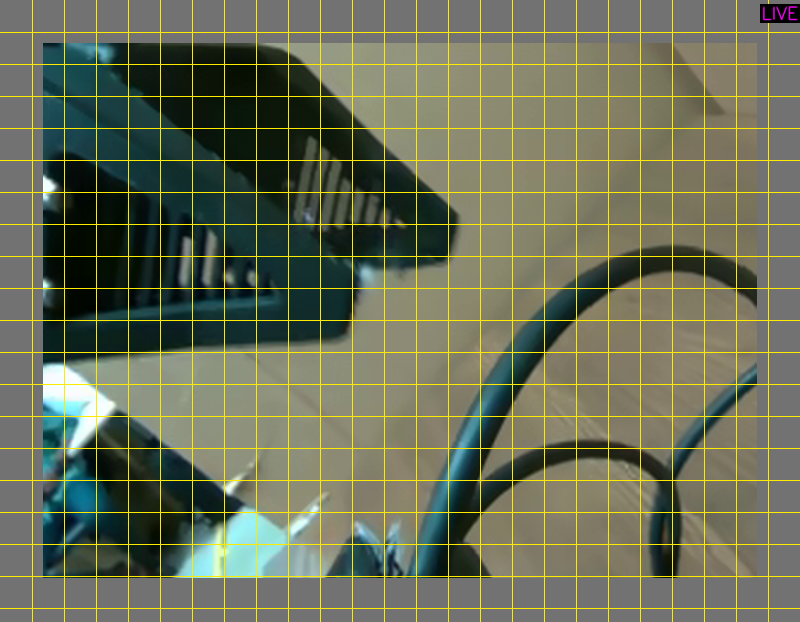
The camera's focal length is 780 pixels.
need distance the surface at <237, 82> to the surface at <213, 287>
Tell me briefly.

Approximately 8.6 centimetres.

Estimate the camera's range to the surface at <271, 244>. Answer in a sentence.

Its depth is about 14.9 centimetres.

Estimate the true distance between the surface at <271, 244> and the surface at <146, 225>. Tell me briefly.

Close to 3.0 centimetres.

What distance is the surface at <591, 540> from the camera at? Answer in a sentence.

The depth is 59.8 centimetres.

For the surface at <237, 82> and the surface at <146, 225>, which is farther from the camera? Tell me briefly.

The surface at <237, 82>.

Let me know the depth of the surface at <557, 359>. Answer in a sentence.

I'd estimate 82.5 centimetres.

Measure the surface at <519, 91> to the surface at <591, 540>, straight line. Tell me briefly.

Close to 55.6 centimetres.

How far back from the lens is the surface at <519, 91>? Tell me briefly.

About 93.2 centimetres from the camera.

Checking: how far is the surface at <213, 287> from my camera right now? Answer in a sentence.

The camera is 15.9 centimetres from the surface at <213, 287>.

